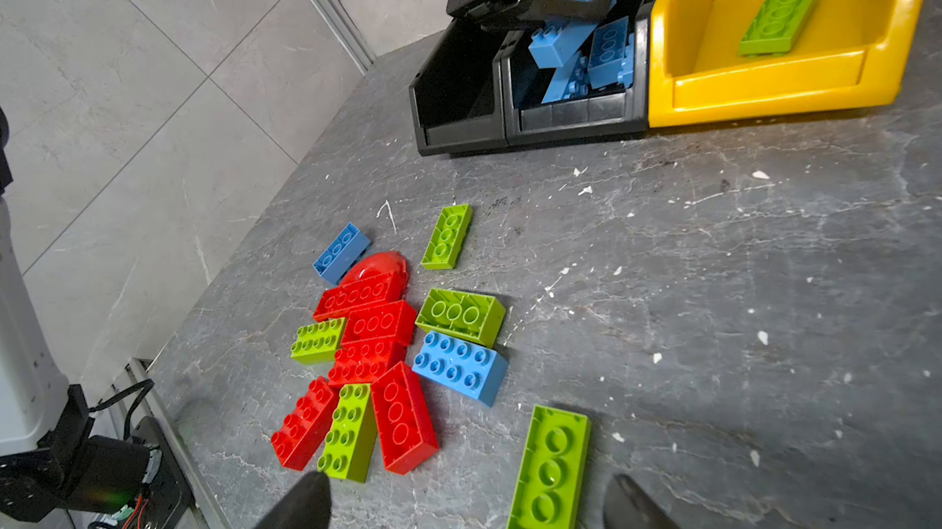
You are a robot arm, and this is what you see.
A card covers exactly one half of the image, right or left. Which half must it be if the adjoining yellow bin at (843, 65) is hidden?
Right.
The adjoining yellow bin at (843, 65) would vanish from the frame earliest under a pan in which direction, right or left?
Left.
